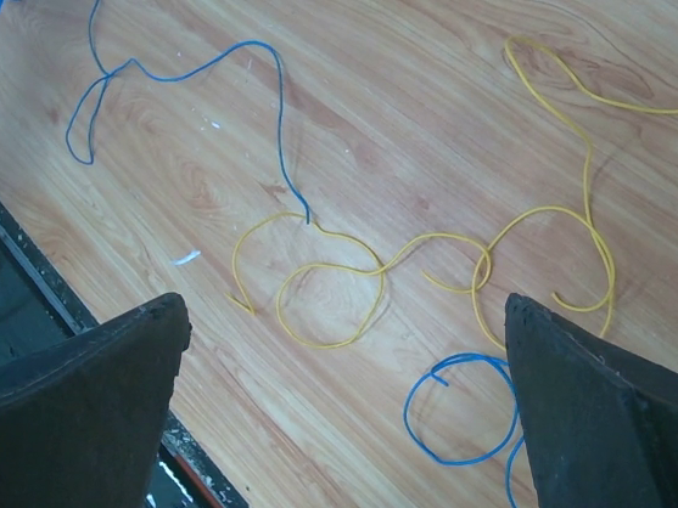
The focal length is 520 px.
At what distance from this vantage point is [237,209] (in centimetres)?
38.9

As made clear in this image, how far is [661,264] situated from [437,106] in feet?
0.50

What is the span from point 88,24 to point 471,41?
34.9 cm

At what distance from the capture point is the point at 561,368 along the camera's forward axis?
10.0 cm

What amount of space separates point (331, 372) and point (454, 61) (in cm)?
21.4

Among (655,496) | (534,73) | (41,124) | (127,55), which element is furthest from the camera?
(41,124)

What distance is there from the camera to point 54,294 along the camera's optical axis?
506mm

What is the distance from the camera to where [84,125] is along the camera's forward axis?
1.542 feet

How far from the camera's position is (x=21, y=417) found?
0.265 feet

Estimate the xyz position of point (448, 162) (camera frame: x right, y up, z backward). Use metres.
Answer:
(0.066, 0.055, -0.310)

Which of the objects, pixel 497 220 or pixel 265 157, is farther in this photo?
pixel 265 157

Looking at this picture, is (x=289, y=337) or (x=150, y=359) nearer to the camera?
(x=150, y=359)

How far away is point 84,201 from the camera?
0.47 metres

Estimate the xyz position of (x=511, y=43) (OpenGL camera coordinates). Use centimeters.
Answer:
(9.8, 12.0, -28.9)

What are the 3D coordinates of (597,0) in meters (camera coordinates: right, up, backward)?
(0.137, 0.134, -0.266)

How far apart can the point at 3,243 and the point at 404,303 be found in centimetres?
44.0

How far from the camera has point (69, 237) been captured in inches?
19.14

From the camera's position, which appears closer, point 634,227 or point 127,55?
point 634,227

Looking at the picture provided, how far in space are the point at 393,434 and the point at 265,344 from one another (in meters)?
0.11

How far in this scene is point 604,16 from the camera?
0.27 m

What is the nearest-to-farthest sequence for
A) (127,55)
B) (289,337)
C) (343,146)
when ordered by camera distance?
(343,146), (289,337), (127,55)

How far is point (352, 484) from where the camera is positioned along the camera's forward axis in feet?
1.15
